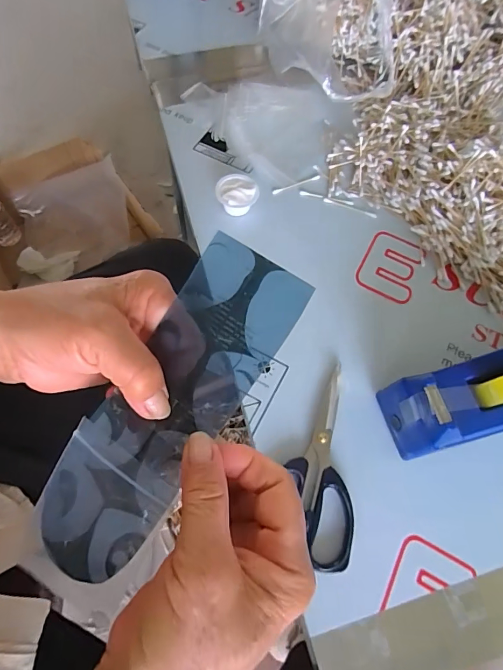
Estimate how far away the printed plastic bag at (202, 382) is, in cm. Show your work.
Edge pixels: (267, 260), (56, 566)
Real size ~ 19.3 cm
Size in the image = sqrt((267 - 56)**2 + (566 - 260)**2) = 372 px
Focal length ~ 410 px
Depth = focal length * real size / size in the image = 410 * 19.3 / 372 = 21.3 cm
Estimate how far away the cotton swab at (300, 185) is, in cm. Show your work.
Edge pixels: (273, 188), (325, 188)
Real size ~ 7.2 cm
Size in the image = 325 - 273 = 52 px
Depth = focal length * real size / size in the image = 410 * 7.2 / 52 = 56.8 cm
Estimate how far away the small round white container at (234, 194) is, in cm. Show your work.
Edge pixels: (215, 193), (259, 193)
Real size ~ 5.8 cm
Size in the image = 259 - 215 = 44 px
Depth = focal length * real size / size in the image = 410 * 5.8 / 44 = 54.0 cm
